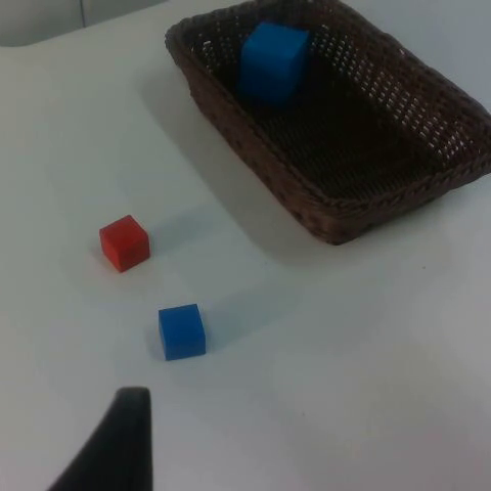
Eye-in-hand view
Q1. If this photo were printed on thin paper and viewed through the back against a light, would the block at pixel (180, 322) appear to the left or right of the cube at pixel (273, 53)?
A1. right

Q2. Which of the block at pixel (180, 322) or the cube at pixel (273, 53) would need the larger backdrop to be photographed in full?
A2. the cube

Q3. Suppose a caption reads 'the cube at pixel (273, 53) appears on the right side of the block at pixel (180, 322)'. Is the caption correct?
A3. yes

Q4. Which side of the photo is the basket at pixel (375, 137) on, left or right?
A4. right

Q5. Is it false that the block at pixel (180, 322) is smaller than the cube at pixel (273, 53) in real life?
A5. no

